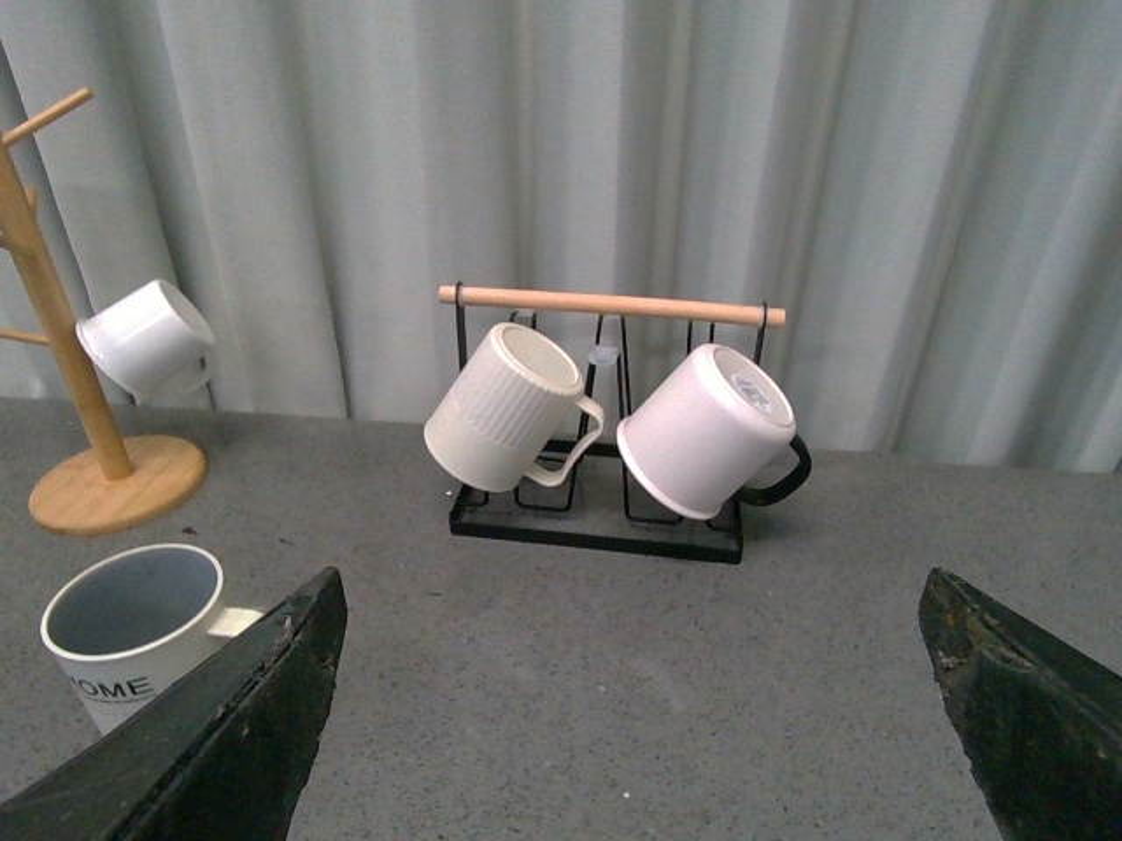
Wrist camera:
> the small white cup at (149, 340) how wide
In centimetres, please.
7.9 centimetres.
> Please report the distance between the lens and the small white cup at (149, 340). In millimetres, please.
516 millimetres.
